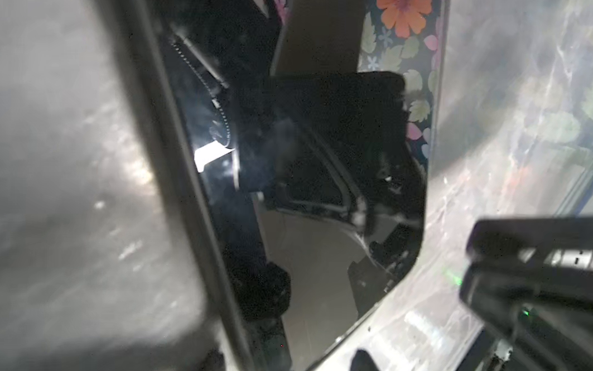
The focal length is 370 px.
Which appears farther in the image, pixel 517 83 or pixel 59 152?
pixel 517 83

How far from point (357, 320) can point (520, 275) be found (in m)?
0.05

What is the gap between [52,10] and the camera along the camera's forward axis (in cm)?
4.8

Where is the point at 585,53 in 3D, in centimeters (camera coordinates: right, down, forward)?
(19.9, -8.6, 25.5)

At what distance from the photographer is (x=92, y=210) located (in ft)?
0.20

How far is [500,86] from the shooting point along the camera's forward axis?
0.546ft

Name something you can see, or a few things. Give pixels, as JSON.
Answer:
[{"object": "phone", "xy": [327, 111]}]

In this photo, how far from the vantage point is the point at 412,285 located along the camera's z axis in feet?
0.58

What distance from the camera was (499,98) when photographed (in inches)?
6.74

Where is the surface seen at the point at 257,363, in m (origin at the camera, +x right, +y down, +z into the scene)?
(-0.010, 0.041, 0.095)

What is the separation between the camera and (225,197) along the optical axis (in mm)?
75

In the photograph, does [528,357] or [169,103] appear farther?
[528,357]

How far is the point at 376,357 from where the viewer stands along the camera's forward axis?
0.574 feet

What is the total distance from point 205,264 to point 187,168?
0.89 inches

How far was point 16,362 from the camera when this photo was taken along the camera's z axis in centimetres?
6.3

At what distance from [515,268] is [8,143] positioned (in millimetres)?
117

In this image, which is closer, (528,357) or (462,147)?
(528,357)

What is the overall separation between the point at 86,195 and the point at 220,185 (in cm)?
2.3
